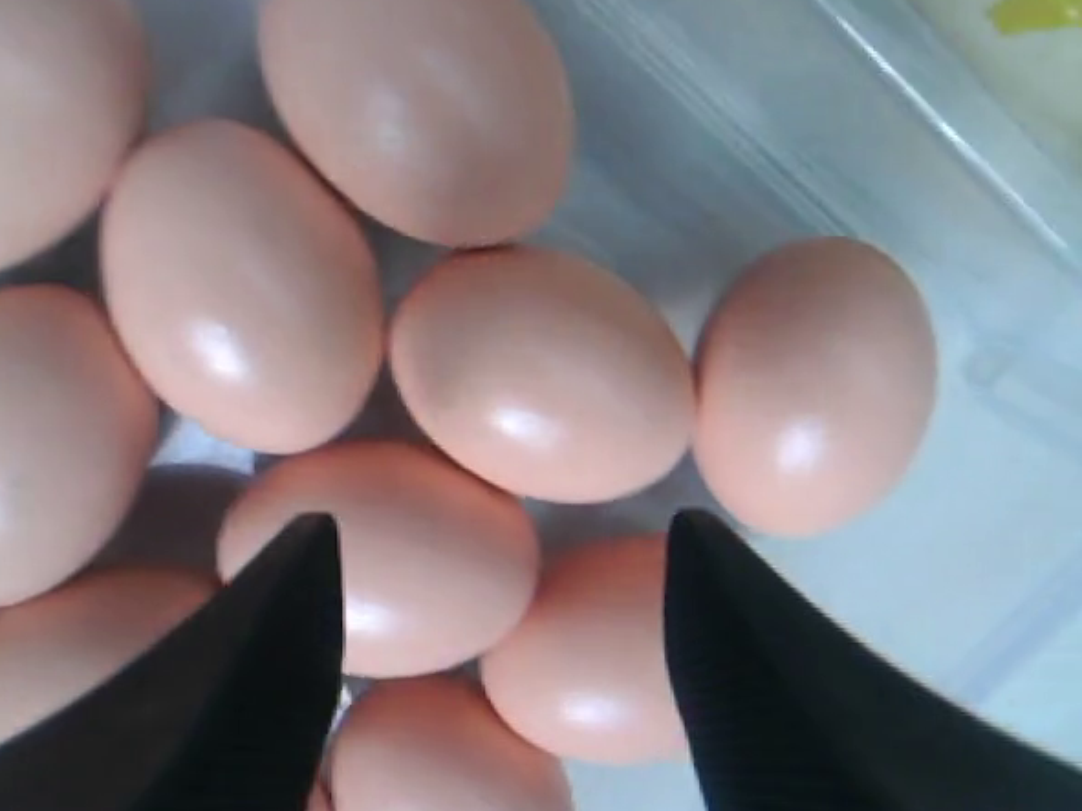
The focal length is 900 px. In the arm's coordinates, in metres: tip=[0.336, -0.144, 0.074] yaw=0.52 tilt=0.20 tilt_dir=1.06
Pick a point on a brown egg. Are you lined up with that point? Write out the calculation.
Brown egg: pixel (416, 79)
Going straight down, the gripper lands at: (468, 479)
Error right in the picture ≈ -0.008 m
Error up in the picture ≈ 0.065 m
Picture right, in the arm's axes = (cos(yaw), sin(yaw)) = (cos(0.52), sin(0.52)) = (0.868, 0.497)
Picture up, in the arm's axes = (-sin(yaw), cos(yaw)) = (-0.497, 0.868)
Move = error right × picture right + error up × picture up = -0.008 × (0.868, 0.497) + 0.065 × (-0.497, 0.868) = (-0.039, 0.052) m
New position = tip + move = (0.336, -0.144) + (-0.039, 0.052) = (0.297, -0.092) m
Distance to move = √((-0.039)² + 0.052²) = 0.065 m
Lined up (within 0.02 m)? 0.065 ≥ 0.02, so no
